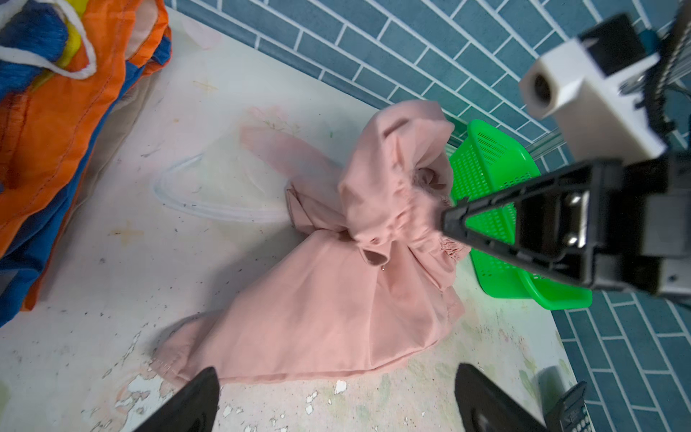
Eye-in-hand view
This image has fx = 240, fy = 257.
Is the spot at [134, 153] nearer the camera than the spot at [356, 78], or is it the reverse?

The spot at [134, 153].

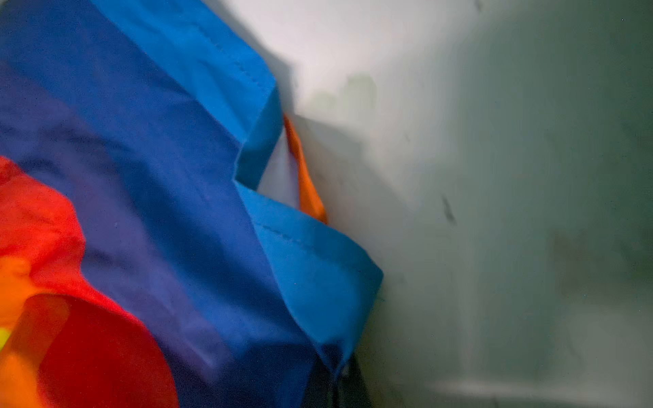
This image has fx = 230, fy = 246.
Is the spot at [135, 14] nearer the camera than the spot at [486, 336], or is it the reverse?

The spot at [486, 336].

